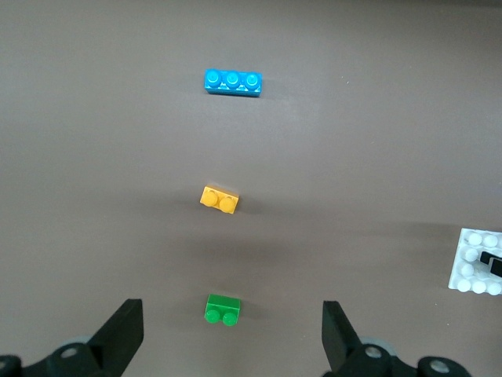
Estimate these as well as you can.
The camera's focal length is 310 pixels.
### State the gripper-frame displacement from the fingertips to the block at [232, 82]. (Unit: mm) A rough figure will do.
25 mm left, then 211 mm up, then 354 mm forward

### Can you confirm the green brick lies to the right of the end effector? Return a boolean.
false

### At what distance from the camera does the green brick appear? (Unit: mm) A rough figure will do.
568 mm

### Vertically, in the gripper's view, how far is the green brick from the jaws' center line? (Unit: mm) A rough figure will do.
190 mm down

